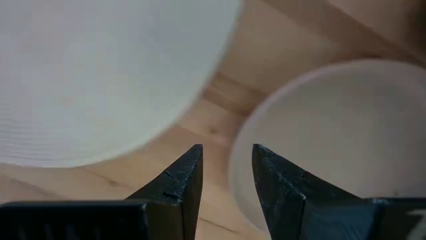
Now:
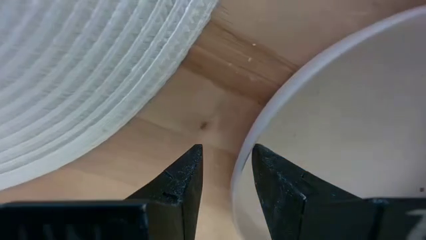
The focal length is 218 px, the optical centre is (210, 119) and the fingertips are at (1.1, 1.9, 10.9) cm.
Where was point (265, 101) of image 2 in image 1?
[247, 114]
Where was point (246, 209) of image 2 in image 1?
[244, 193]
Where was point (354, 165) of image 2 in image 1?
[325, 164]
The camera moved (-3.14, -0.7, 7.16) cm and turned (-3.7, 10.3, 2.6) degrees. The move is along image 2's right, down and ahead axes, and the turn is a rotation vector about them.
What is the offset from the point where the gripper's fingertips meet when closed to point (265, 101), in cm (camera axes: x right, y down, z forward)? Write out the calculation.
Match in image 1: (247, 114)
Lens distortion: small
Corrected for the turn = (247, 114) rotated by (3.7, -10.3, -2.6) degrees = (207, 99)
Shift in x = 207 - 265 = -58 px
Pixels from centre = 207 - 210 = -3 px
Depth = (focal length × move right - pixels from centre × move ahead) / shift = (218 × (-3.14) - (-3) × 7.16) / (-58) = (-684.52 - (-21.48)) / (-58) = -663.04 / (-58) = 11.4 cm
Right of the camera = (x - centre x) × depth / focal length = (265 - 210) × 11.4 / 218 = 2.9 cm
Down from the camera = (y - centre y) × depth / focal length = (101 - 119) × 11.4 / 218 = -0.9 cm
From the fingertips = (right, down, depth) - fingertips = (2.9, -0.9, 11.4) - (1.1, 1.9, 10.9) = (1.8, -2.8, 0.5) cm
Is that point where the fingertips would close? no
